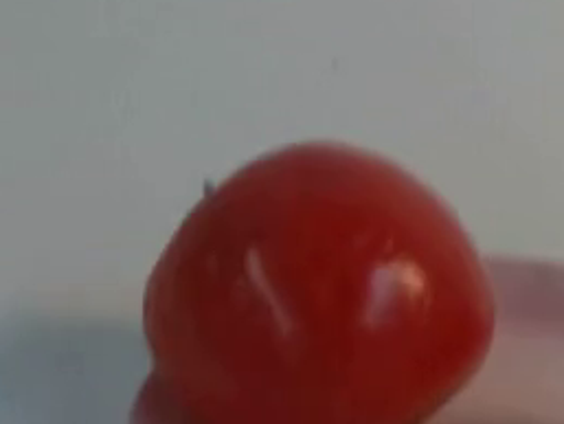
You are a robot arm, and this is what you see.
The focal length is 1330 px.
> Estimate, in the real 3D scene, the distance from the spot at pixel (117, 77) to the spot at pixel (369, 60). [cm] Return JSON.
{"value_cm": 11}
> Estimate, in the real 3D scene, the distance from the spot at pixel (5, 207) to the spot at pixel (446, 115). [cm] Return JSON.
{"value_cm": 18}
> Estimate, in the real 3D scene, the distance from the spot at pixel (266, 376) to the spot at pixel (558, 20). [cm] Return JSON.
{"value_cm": 37}
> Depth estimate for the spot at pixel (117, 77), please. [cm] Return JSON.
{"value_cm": 55}
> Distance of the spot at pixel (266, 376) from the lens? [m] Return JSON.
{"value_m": 0.30}
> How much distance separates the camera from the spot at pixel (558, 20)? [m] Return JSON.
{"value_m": 0.62}
